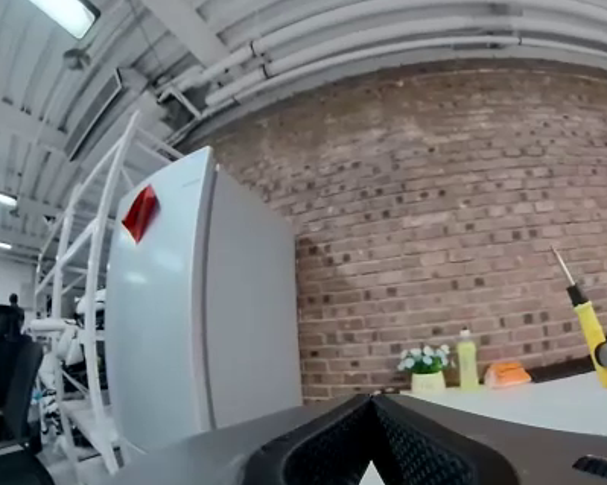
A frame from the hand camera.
The surface at (x=452, y=303) — depth?
=> 74.6 centimeters
The surface at (x=416, y=295) — depth?
=> 82.4 centimeters
Of the surface at (x=227, y=207) and the surface at (x=236, y=409), which is a longer way from the camera?
=> the surface at (x=227, y=207)
What's the range from the camera to the surface at (x=212, y=333)?
=> 55.5 centimeters
Work out how far the surface at (x=227, y=207) is from the surface at (x=452, y=303).
=> 86.6 centimeters
Distance between the surface at (x=362, y=91) and the surface at (x=236, y=409) please
=> 163.5 centimeters
